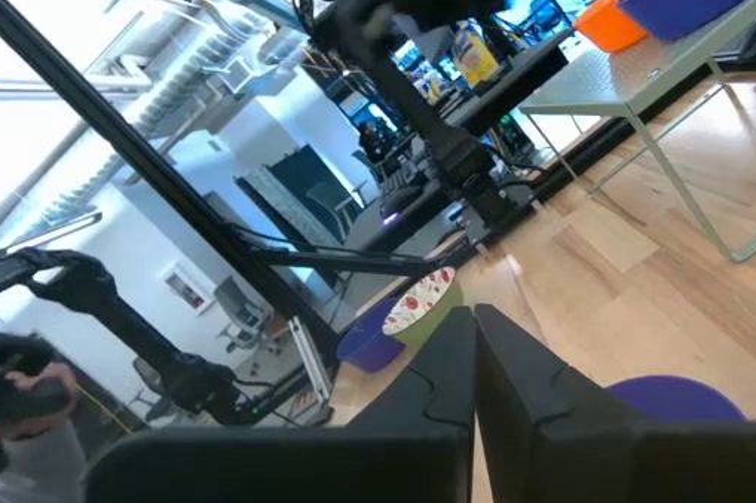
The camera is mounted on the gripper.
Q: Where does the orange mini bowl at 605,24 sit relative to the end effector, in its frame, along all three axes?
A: Roughly 15.7 cm to the right, 9.2 cm up and 40.7 cm forward.
